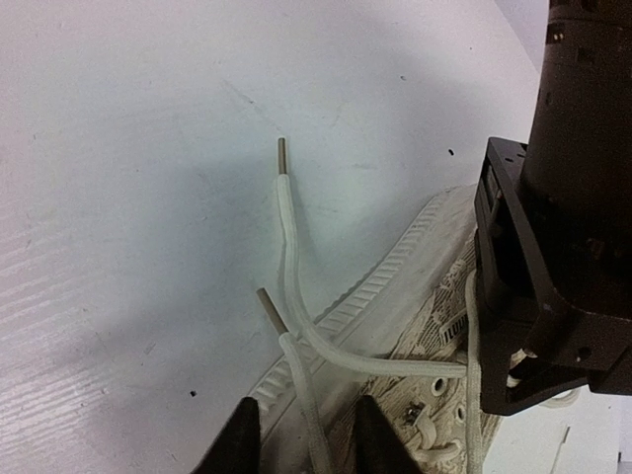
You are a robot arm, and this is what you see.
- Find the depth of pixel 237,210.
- 13.6 centimetres
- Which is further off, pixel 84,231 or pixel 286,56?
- Pixel 286,56
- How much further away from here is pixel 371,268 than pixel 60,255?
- 6.2 centimetres
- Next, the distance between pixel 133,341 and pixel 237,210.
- 6.5 centimetres
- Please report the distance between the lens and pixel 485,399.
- 11.2 centimetres
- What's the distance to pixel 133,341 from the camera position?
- 10.7 centimetres
